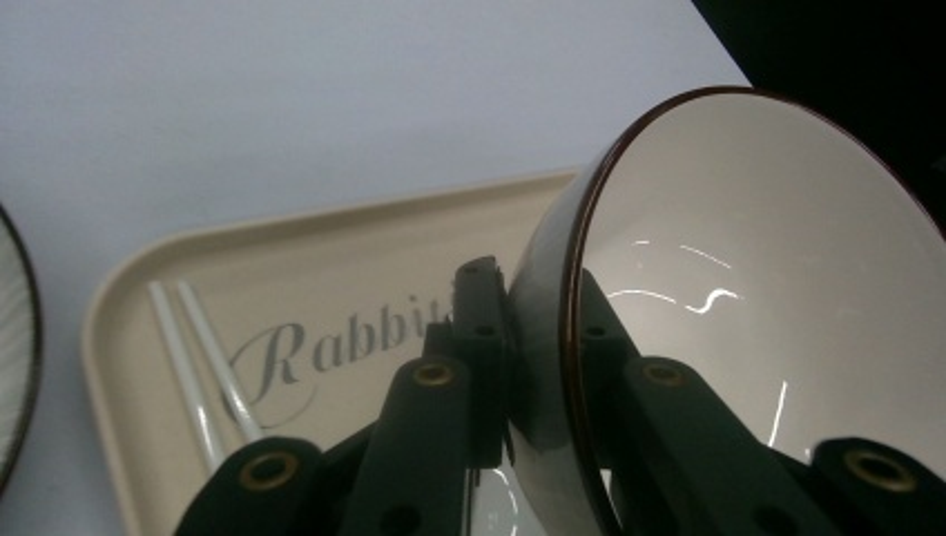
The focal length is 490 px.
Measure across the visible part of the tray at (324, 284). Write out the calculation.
Actual size ~ 22.1 cm
Edges: (98, 423), (561, 172)
Size in pixels = sqrt((561 - 98)**2 + (423 - 172)**2) = 527 px
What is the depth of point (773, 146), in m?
0.13
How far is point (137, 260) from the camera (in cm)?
14.8
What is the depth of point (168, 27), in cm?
20.3
